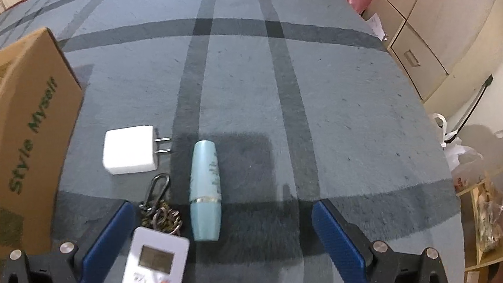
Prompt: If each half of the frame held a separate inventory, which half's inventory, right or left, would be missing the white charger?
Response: right

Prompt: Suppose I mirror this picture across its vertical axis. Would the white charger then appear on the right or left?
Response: right

